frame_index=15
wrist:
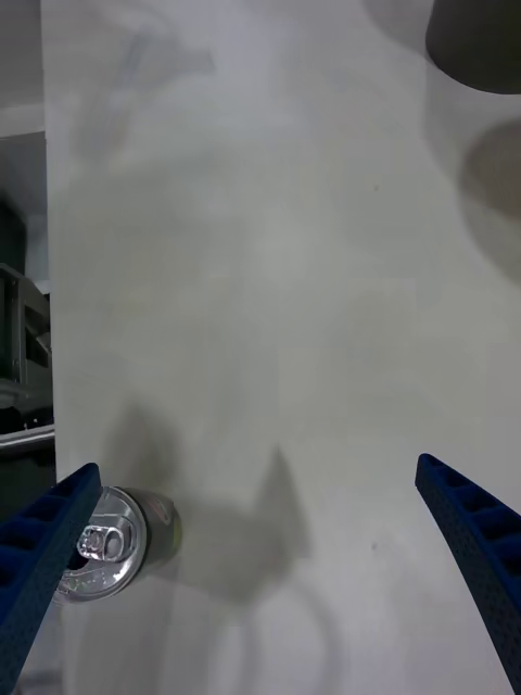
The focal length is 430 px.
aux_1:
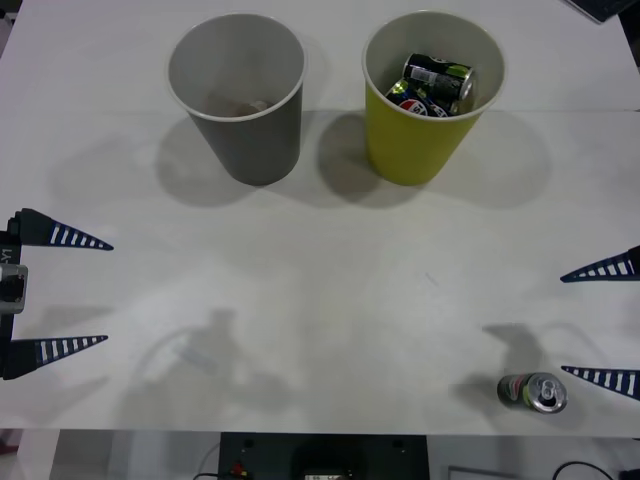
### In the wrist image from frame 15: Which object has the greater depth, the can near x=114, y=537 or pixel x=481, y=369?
pixel x=481, y=369

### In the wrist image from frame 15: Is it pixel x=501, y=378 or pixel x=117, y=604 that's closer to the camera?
pixel x=117, y=604

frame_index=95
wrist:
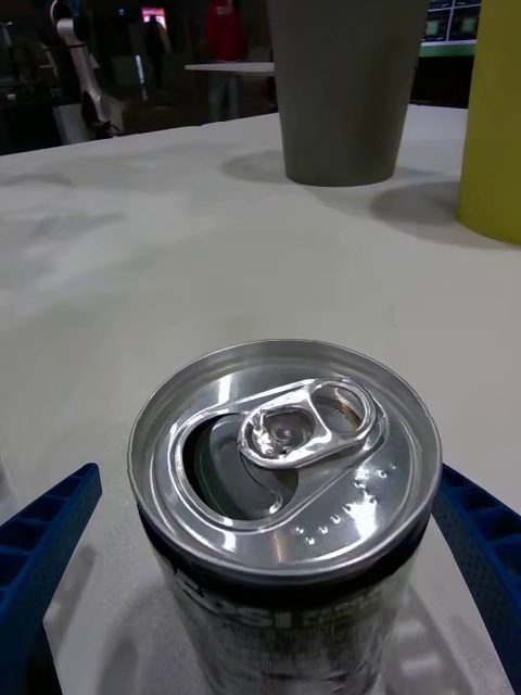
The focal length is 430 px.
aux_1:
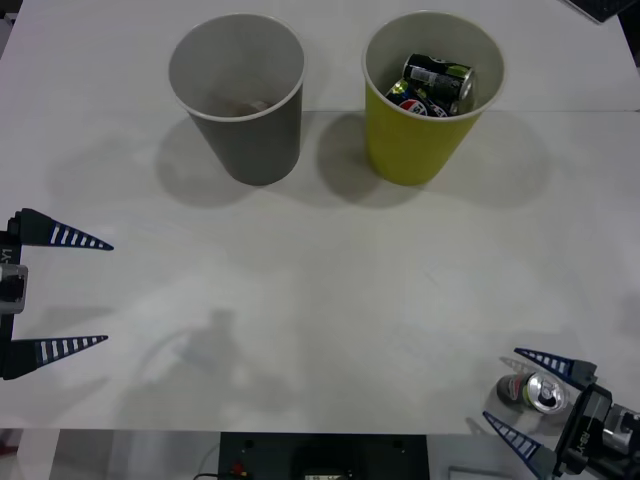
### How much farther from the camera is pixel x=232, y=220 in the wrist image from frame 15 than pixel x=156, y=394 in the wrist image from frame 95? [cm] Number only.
31.3

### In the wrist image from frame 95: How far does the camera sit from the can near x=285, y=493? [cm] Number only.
6.6

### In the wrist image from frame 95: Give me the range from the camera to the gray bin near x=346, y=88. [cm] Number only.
48.6

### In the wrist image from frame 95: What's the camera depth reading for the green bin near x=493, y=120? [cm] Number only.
35.8

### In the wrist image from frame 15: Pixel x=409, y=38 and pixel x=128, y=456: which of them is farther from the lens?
pixel x=409, y=38

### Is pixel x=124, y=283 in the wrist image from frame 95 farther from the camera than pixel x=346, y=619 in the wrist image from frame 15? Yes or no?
yes

